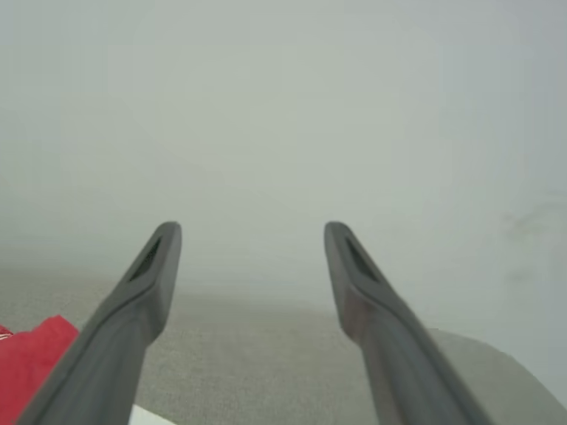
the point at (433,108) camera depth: 52 centimetres
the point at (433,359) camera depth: 7 centimetres
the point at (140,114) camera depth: 50 centimetres
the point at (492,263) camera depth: 60 centimetres
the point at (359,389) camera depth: 33 centimetres
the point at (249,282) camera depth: 59 centimetres
